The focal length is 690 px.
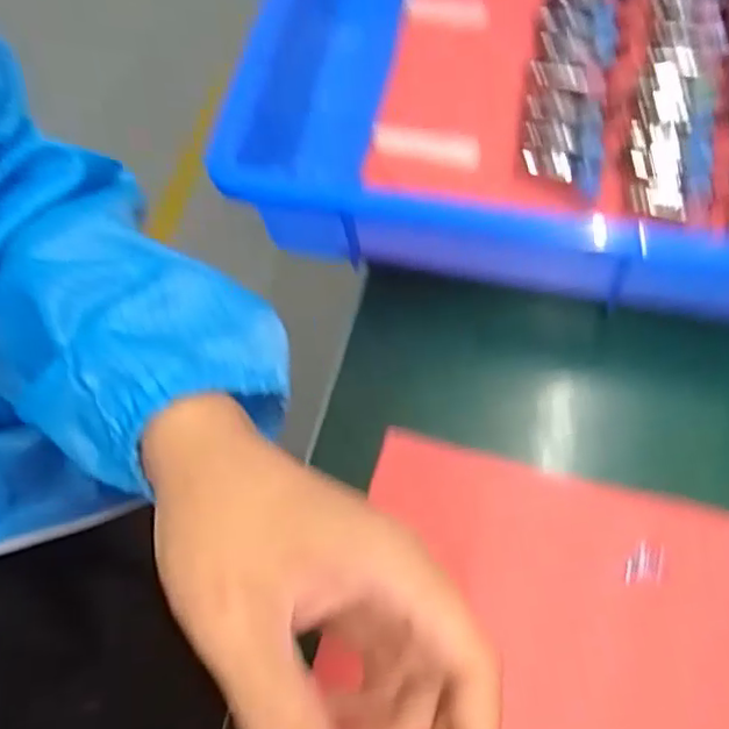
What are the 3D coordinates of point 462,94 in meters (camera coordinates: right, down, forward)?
(0.070, -0.178, 0.473)

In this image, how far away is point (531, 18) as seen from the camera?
18.25 inches

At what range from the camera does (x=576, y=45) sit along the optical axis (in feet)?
1.444

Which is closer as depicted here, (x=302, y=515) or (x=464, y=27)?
(x=302, y=515)

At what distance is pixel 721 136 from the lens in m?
0.397

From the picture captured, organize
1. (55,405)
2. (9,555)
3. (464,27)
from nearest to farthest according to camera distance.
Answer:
(55,405) → (9,555) → (464,27)

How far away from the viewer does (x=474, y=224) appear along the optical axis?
353mm

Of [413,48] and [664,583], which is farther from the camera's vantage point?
[413,48]

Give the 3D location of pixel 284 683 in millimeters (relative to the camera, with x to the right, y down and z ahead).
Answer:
(-21, 89, 191)

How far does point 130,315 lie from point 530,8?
0.350 metres

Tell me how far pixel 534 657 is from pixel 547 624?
0.057ft

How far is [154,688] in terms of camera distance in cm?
41.4

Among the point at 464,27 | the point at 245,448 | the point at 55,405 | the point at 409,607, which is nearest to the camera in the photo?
the point at 409,607

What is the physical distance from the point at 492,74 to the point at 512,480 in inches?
10.90

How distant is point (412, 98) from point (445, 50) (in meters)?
0.040

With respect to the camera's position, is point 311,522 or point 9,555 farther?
point 9,555

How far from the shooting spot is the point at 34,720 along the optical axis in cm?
38.4

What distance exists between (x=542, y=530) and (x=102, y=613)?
10.01 inches

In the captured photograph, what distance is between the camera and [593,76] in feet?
1.444

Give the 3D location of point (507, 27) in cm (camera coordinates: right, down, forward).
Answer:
(10.0, -22.2, 46.8)

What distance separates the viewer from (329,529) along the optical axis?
8.45 inches

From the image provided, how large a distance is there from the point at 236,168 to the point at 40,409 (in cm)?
15.0

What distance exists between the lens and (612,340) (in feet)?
1.424
